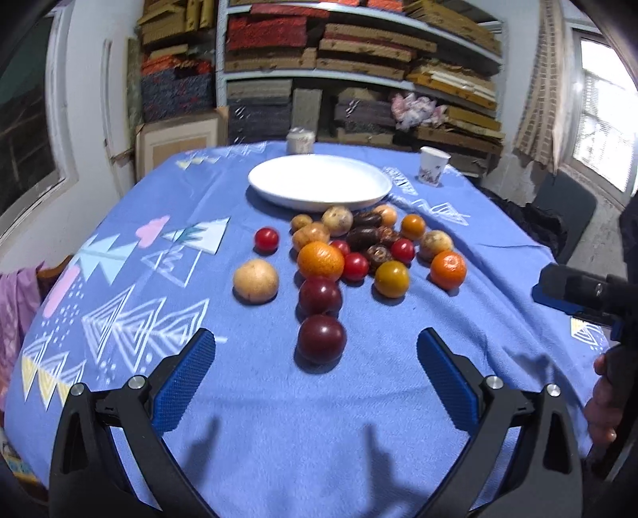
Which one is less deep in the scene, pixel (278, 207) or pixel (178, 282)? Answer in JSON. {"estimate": "pixel (178, 282)"}
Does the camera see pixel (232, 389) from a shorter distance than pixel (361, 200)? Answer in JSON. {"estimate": true}
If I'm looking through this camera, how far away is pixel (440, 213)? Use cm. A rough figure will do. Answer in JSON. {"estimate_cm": 41}
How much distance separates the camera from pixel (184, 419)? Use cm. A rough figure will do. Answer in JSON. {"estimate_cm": 14}
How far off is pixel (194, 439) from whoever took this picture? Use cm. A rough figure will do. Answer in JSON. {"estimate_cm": 13}
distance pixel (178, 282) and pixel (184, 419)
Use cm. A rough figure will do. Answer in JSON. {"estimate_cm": 16}
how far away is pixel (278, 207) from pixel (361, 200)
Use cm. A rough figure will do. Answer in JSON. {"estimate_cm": 13}
